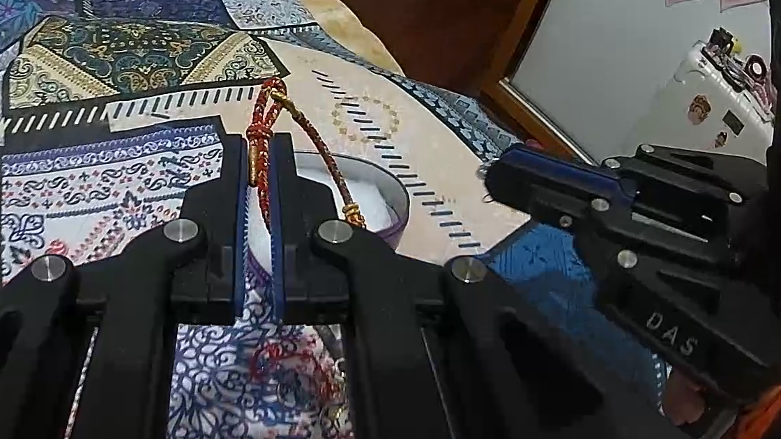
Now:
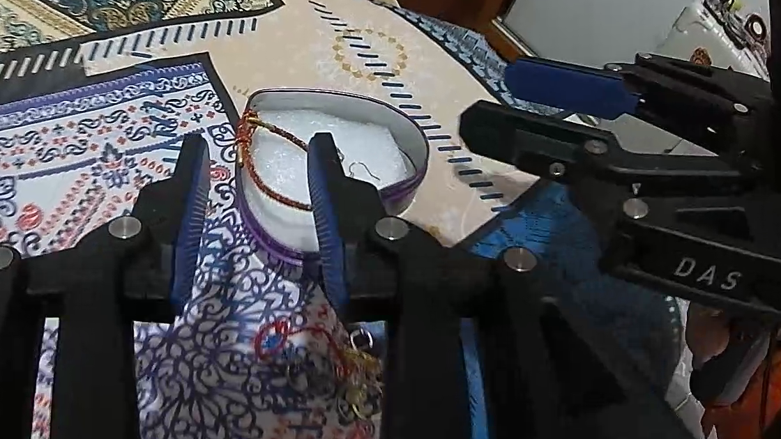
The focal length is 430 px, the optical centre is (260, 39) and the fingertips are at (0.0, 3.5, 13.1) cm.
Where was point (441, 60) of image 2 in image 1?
[431, 124]
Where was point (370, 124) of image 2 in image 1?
[361, 181]
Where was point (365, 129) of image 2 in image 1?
[356, 186]
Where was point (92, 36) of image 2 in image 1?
[116, 97]
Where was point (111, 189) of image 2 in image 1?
[130, 231]
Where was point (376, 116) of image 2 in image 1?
[366, 174]
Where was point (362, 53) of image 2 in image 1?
[358, 118]
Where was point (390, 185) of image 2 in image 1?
[377, 231]
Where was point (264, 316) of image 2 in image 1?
[260, 343]
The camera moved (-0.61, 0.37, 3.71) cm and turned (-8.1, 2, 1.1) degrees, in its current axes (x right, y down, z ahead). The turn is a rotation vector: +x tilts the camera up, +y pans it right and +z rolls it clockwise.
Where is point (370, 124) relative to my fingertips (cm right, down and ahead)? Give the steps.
Match in image 1: (361, 181)
Lens distortion: too large to triangulate
Depth by eye: about 23.0 cm
Right of the camera: about 6.1 cm
Down from the camera: about 4.7 cm
Offset = (right, down, depth) - fingertips = (6.1, 4.7, 23.0) - (0.0, 3.5, 13.1) = (6.1, 1.2, 9.9) cm
Is that point where the fingertips would close? no
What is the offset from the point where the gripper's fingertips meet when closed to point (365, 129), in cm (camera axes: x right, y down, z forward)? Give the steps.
Match in image 1: (356, 186)
Lens distortion: too large to triangulate
Depth by eye: about 22.9 cm
Right of the camera: about 5.8 cm
Down from the camera: about 5.0 cm
Offset = (right, down, depth) - fingertips = (5.8, 5.0, 22.9) - (0.0, 3.5, 13.1) = (5.8, 1.5, 9.8) cm
Is that point where the fingertips would close? no
